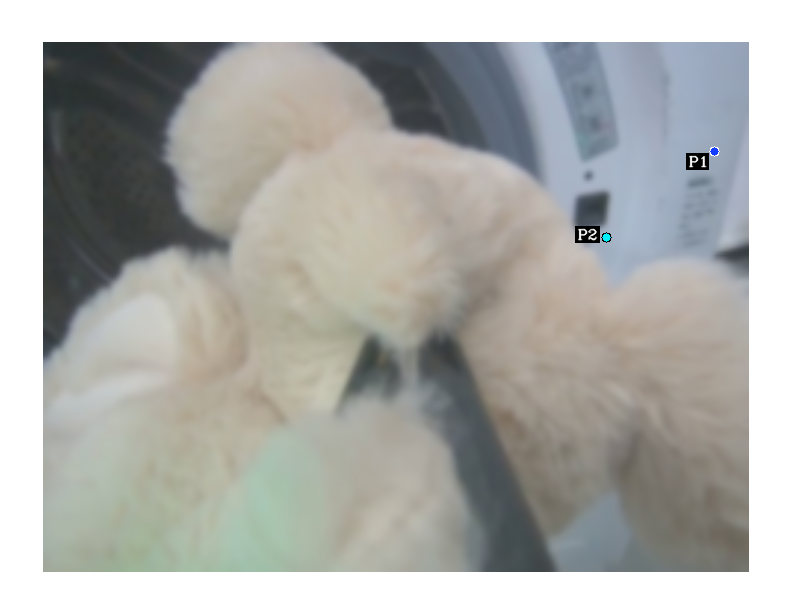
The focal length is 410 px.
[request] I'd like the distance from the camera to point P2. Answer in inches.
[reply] 9.9
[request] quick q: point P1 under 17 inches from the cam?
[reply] Yes.
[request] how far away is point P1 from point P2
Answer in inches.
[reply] 3.1
